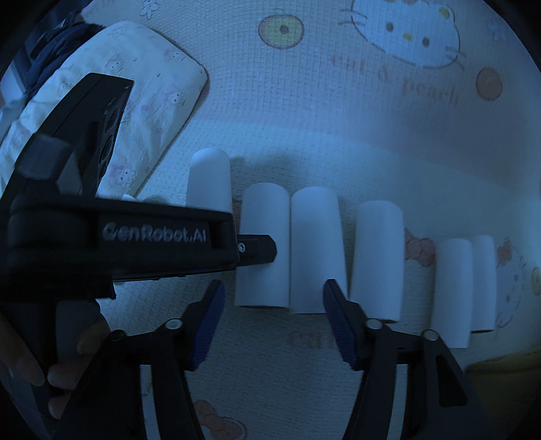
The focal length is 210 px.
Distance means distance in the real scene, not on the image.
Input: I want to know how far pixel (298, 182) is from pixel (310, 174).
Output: 1.7 cm
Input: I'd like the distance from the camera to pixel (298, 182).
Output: 20.1 cm
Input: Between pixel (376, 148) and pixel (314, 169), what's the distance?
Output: 9.0 cm
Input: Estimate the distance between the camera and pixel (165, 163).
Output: 23.0 cm
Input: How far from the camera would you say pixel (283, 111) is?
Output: 22.1 cm
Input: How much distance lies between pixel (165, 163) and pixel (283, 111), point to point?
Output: 15.9 cm
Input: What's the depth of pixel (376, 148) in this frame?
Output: 21.5 cm
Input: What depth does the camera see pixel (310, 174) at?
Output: 20.5 cm
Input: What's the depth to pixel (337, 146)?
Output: 22.0 cm
